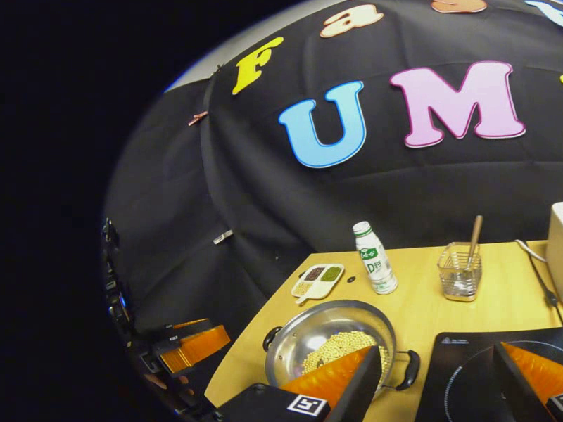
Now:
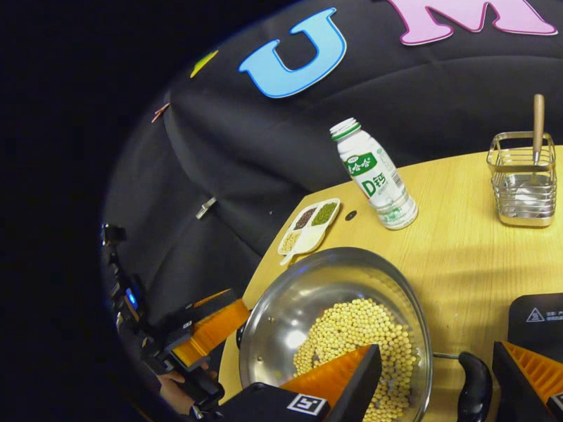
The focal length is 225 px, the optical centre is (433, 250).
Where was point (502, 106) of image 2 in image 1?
[468, 205]
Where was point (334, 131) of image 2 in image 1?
[356, 229]
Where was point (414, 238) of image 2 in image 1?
[393, 301]
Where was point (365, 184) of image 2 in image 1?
[368, 265]
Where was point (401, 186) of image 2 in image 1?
[389, 269]
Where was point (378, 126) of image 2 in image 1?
[378, 212]
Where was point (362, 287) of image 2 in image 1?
[361, 324]
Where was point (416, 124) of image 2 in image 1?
[405, 216]
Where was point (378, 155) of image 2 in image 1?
[379, 249]
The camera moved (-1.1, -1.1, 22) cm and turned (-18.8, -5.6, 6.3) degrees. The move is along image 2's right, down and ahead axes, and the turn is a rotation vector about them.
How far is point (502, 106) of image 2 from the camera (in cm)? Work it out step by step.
In image 1: (468, 205)
Lens distortion: too large to triangulate
Depth ≈ 42.7 cm
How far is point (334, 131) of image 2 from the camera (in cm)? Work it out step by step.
In image 1: (356, 229)
Lens distortion: too large to triangulate
Depth ≈ 22.7 cm
